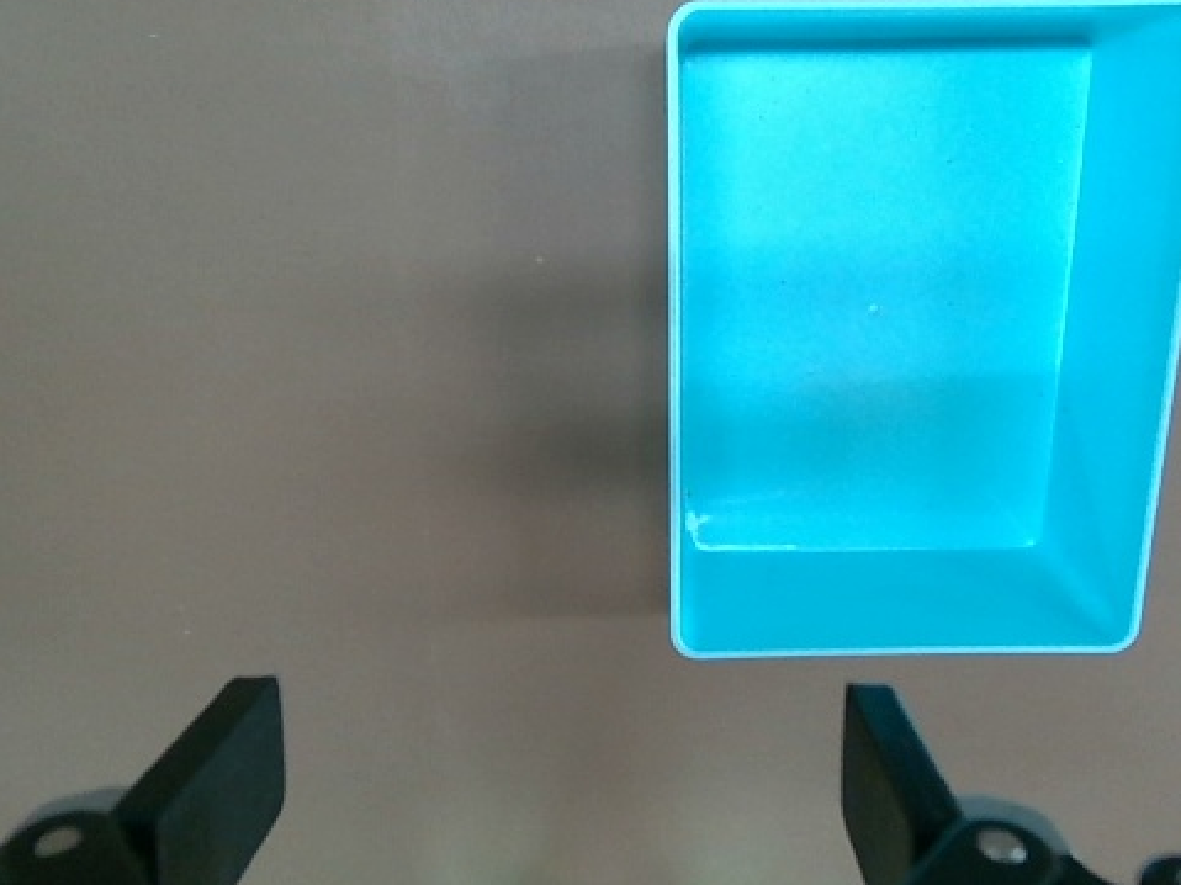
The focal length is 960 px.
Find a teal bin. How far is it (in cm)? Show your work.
Pixel: (933, 198)
Edges: (672, 328), (1180, 324)
Size in pixels = sqrt((1180 - 672)**2 + (328 - 324)**2) = 508 px
Physical size ~ 25.7 cm
Distance from the camera = focal length * physical size / size in pixels = 960 * 25.7 / 508 = 48.6 cm
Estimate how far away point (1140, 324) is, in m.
0.47
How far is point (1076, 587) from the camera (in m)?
0.53
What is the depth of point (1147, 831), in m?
0.63
